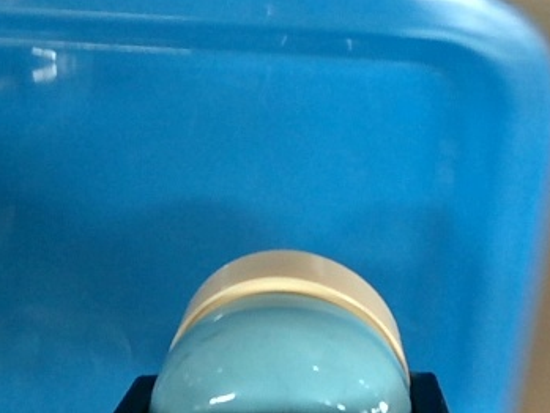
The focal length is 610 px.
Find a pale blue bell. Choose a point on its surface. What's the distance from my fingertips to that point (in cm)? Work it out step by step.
Where the fingertips would meet: pixel (285, 399), depth ~ 16.4 cm
Pale blue bell: pixel (276, 372), depth ~ 12.2 cm
Ahead = object depth - fingertip depth = 12.2 - 16.4 = -4.2 cm
Right of the fingertips ~ 0.1 cm
Down from the fingertips ~ -2.0 cm
Distance = sqrt(ahead**2 + right**2 + down**2) = sqrt((-4.2)**2 + 0.1**2 + (-2.0)**2) = 4.7 cm
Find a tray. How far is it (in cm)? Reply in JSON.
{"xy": [511, 81], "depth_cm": 15.9}
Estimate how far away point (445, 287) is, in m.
0.203
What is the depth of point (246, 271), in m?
0.147
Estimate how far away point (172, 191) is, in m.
0.202
